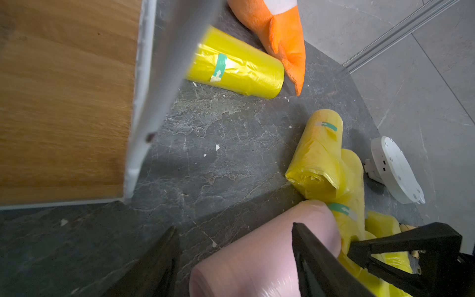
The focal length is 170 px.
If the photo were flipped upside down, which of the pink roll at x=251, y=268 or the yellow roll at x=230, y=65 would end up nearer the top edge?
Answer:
the pink roll
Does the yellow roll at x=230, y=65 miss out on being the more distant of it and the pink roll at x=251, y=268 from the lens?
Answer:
no
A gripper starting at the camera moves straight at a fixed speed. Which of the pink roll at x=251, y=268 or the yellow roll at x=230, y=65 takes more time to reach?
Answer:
the yellow roll
